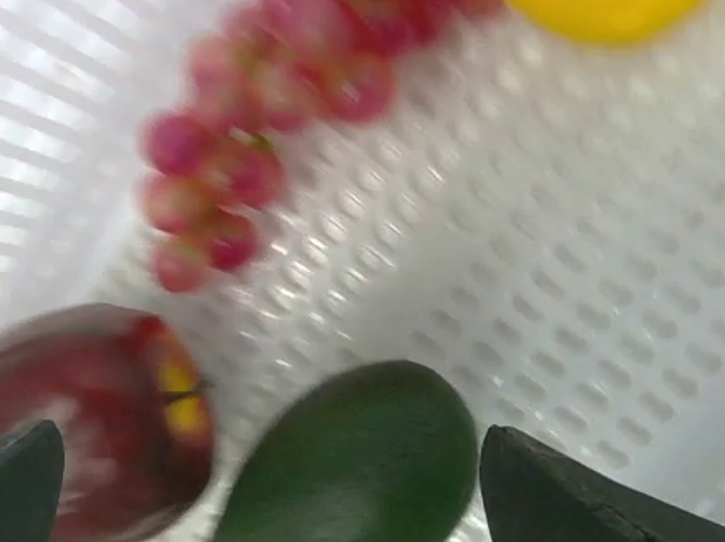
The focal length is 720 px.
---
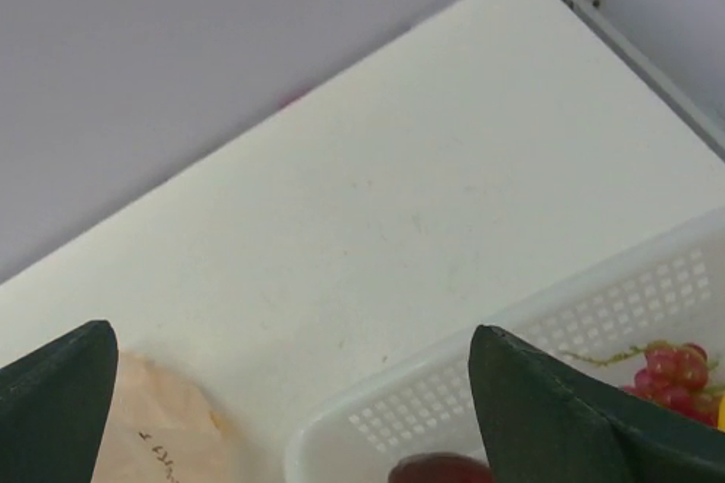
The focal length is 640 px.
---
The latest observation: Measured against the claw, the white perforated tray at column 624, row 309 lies right.
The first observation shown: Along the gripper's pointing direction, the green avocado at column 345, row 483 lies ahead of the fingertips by 12 mm.
